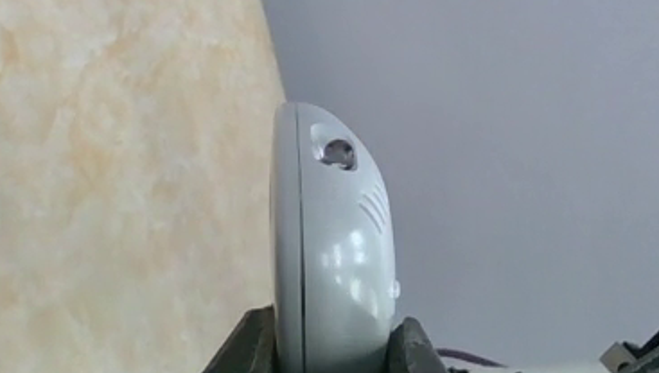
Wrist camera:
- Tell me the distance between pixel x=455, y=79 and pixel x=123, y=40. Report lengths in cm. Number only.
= 42.2
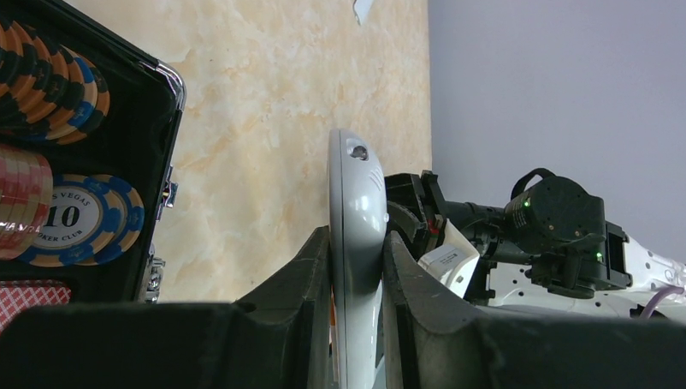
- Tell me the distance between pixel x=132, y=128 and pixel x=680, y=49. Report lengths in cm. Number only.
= 86.9
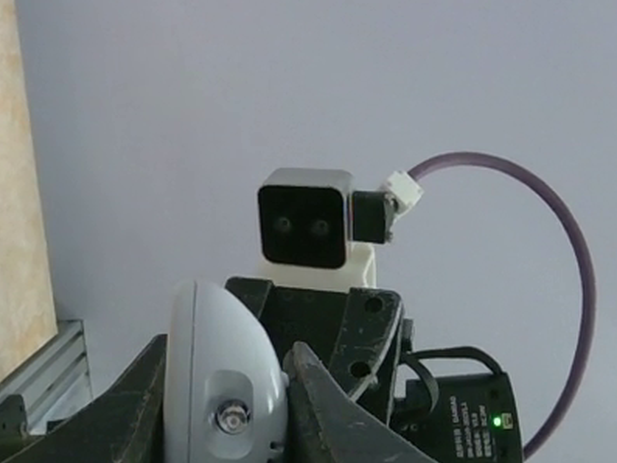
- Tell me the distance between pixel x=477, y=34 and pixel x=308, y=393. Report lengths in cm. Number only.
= 75.1
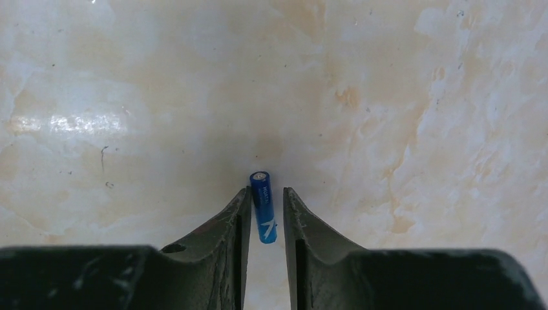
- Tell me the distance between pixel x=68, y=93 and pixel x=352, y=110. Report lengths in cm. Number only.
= 12.9
